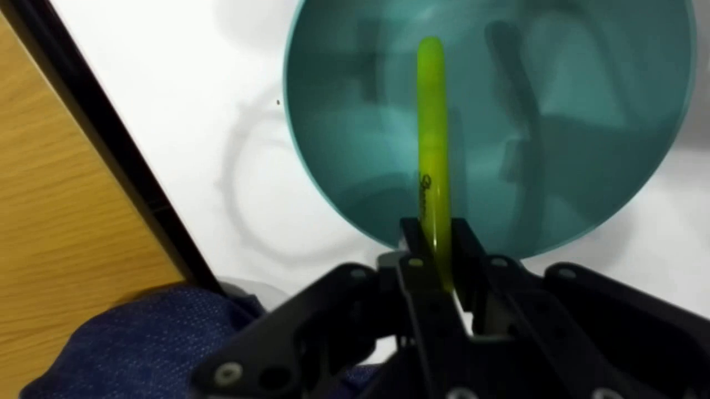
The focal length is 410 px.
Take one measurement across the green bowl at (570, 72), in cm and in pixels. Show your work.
True size ≈ 17.3 cm
Edges: (291, 128), (678, 128)
Size in pixels = 678 - 291 = 387 px
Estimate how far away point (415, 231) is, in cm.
15.4
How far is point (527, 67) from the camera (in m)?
0.23
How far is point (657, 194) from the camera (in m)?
0.25
